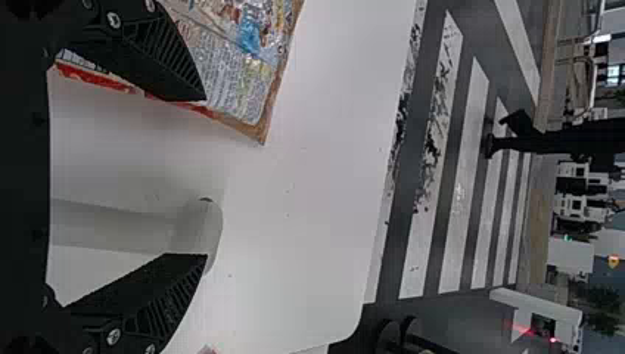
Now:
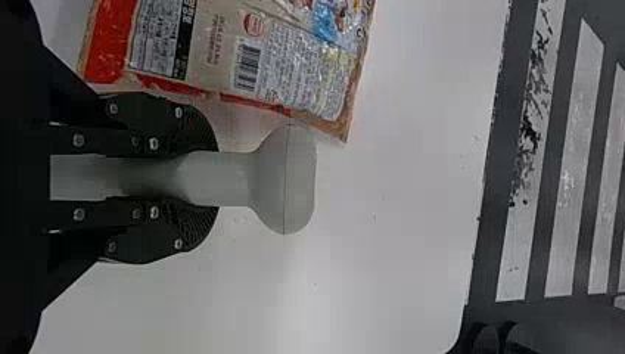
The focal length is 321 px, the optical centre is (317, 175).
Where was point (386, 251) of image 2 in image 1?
[297, 246]
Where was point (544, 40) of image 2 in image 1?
[446, 70]
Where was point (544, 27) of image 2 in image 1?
[446, 59]
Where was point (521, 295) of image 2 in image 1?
[419, 292]
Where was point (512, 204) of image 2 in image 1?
[415, 211]
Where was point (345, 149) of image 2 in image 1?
[263, 152]
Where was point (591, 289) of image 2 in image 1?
[473, 285]
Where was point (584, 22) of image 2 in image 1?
[475, 61]
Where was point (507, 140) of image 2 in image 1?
[414, 156]
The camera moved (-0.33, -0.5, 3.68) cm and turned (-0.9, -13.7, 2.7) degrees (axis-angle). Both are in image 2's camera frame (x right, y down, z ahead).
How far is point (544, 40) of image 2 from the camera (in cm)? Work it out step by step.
In image 1: (446, 70)
Lens distortion: small
Without the rotation = (446, 70) rotated by (0.9, 13.7, -2.7) degrees = (542, 40)
Parallax in x = 542 - 544 = -2 px, too small to triangulate
Estimated depth: about 221.9 cm
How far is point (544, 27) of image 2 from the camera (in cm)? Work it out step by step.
In image 1: (446, 59)
Lens distortion: small
Without the rotation = (446, 59) rotated by (0.9, 13.7, -2.7) degrees = (541, 28)
Parallax in x = 541 - 544 = -3 px, too small to triangulate
Estimated depth: about 220.9 cm
